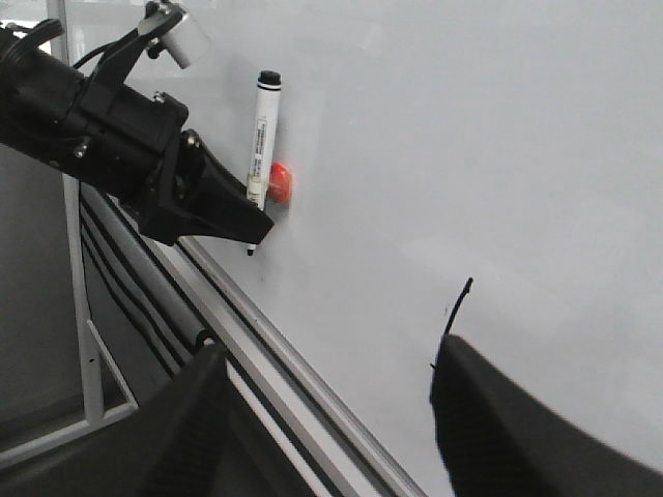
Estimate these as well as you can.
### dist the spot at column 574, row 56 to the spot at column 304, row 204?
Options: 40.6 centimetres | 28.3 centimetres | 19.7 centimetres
19.7 centimetres

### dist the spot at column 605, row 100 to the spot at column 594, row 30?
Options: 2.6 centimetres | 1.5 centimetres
2.6 centimetres

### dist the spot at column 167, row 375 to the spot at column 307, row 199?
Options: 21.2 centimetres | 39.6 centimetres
39.6 centimetres

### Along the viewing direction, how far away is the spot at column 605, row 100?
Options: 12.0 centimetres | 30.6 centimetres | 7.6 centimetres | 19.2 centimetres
19.2 centimetres

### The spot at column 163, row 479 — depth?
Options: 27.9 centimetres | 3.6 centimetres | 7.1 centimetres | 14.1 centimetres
7.1 centimetres

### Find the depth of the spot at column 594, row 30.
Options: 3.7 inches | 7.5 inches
7.5 inches

